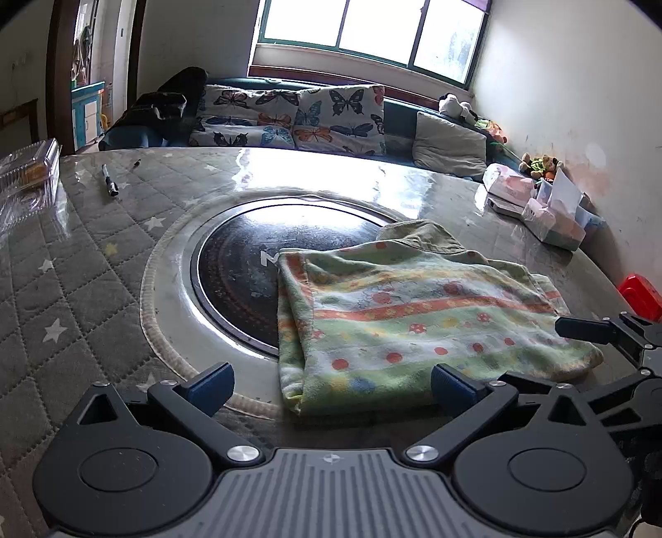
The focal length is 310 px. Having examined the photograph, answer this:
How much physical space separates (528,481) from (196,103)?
194.3 centimetres

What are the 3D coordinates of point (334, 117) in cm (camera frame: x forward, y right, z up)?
(164.3, 0.4, 104.0)

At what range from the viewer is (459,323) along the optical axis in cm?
22.2

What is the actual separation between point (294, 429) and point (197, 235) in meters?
0.21

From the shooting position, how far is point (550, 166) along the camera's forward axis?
1580mm

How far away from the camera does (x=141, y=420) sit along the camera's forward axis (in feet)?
0.25

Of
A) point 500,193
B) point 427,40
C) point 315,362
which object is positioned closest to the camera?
point 315,362

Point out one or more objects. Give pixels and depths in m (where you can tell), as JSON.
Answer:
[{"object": "folded garment", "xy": [414, 315], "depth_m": 0.225}, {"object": "sofa", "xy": [290, 120], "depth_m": 1.591}, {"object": "quilted grey star cover", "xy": [83, 257], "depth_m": 0.221}, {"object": "pen", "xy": [110, 182], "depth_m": 0.316}, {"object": "clear plastic box", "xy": [29, 174]}, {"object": "round black inset plate", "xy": [236, 269], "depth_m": 0.259}]

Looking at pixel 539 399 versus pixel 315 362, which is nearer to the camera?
pixel 539 399

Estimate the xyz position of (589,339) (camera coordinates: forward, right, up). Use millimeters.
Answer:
(185, 211, -41)

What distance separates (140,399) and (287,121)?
1.83m

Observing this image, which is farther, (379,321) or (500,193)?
(500,193)

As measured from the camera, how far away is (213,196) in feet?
1.14

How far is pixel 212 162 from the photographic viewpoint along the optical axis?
0.43 meters

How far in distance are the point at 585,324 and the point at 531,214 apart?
0.39m

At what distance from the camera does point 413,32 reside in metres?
1.99

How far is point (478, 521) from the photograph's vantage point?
3.6 cm

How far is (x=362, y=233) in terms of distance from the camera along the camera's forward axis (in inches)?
13.63
